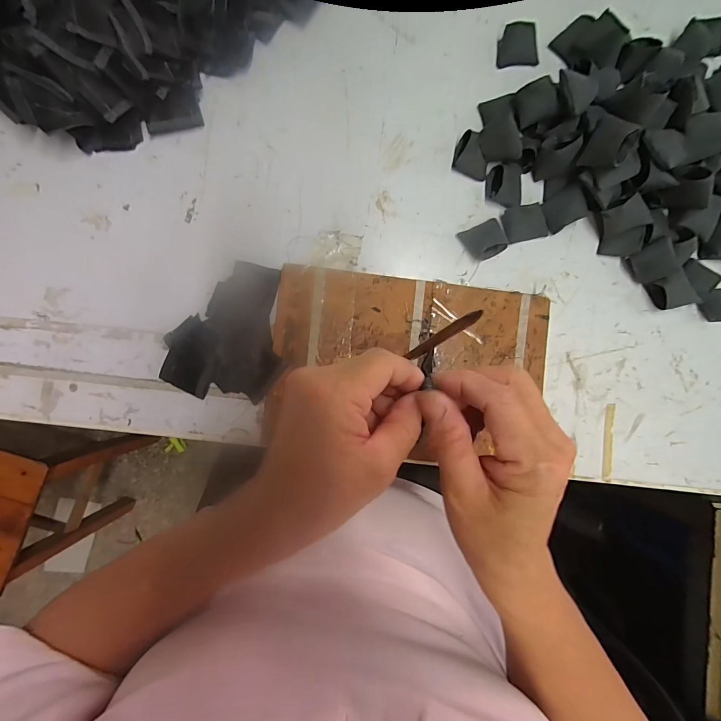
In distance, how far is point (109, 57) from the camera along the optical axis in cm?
31.4

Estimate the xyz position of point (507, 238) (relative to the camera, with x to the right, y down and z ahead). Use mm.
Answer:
(155, -128, 380)

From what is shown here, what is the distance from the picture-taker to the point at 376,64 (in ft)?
1.272

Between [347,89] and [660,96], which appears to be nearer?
[660,96]

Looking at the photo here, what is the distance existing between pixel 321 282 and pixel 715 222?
403 millimetres

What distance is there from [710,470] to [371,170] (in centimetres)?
47.8

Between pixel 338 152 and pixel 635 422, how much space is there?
0.420 metres

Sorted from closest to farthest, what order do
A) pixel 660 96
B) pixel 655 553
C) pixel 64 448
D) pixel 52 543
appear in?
1. pixel 660 96
2. pixel 655 553
3. pixel 52 543
4. pixel 64 448

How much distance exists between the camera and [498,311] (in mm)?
367

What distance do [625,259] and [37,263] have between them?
0.601 metres

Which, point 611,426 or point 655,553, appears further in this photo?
point 655,553

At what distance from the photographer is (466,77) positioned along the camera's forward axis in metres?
0.393

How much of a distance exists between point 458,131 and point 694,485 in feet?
1.467

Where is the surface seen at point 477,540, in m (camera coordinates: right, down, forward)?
(0.057, 0.088, 0.177)

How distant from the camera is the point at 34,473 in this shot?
636 millimetres

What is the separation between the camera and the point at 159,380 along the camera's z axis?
0.357 meters

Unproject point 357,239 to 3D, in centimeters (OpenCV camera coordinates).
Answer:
(-0.4, -12.5, 37.4)

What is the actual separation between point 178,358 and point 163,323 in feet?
0.136

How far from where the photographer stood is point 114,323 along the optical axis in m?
0.359

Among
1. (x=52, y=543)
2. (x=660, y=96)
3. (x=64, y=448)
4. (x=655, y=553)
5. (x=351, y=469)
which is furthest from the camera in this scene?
(x=64, y=448)

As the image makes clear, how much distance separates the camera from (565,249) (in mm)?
386

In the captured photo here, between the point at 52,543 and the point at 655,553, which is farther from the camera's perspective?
the point at 52,543

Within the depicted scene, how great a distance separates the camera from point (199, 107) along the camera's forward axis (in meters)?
0.367
